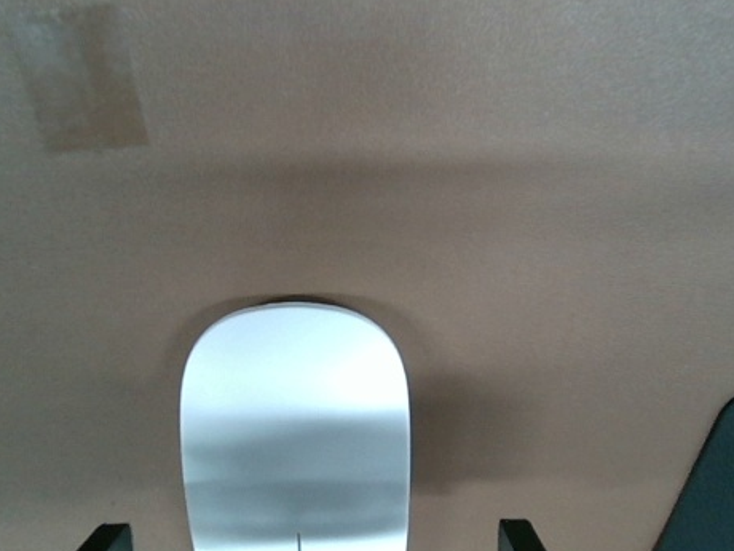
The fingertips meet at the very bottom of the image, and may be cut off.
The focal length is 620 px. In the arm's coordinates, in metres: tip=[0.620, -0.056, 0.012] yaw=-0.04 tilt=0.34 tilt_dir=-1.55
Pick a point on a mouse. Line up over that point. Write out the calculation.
Mouse: pixel (294, 396)
Where the gripper would land: (319, 515)
Error right in the image ~ -0.004 m
Error up in the image ~ 0.037 m
Image right, in the arm's axes = (cos(yaw), sin(yaw)) = (cos(-0.04), sin(-0.04)) = (0.999, -0.040)
Image up, in the arm's axes = (-sin(yaw), cos(yaw)) = (0.040, 0.999)
Move = error right * image right + error up * image up = -0.004 * (0.999, -0.040) + 0.037 * (0.040, 0.999) = (-0.003, 0.037) m
Target = tip + move = (0.620, -0.056) + (-0.003, 0.037) = (0.617, -0.019) m
Length of the move = sqrt((-0.003)**2 + 0.037**2) = 0.037 m
Lined up before moving (within 0.02 m)? 0.037 >= 0.02, so no
